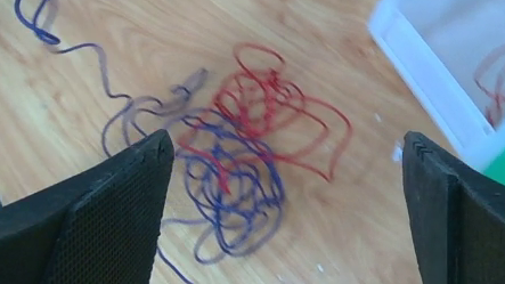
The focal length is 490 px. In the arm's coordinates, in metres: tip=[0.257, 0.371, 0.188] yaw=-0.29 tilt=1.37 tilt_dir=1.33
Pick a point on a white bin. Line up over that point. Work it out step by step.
White bin: pixel (448, 15)
Going straight down, the gripper lands at: (377, 244)
Error right in the picture ≈ 0.063 m
Error up in the picture ≈ 0.149 m
Picture right, in the arm's axes = (cos(yaw), sin(yaw)) = (cos(-0.29), sin(-0.29)) = (0.958, -0.286)
Picture up, in the arm's axes = (-sin(yaw), cos(yaw)) = (0.286, 0.958)
Move = error right × picture right + error up × picture up = 0.063 × (0.958, -0.286) + 0.149 × (0.286, 0.958) = (0.103, 0.125) m
New position = tip + move = (0.257, 0.371) + (0.103, 0.125) = (0.360, 0.496) m
Length of the move = √(0.103² + 0.125²) = 0.162 m
Lined up to begin with (within 0.02 m)? 0.162 ≥ 0.02, so no
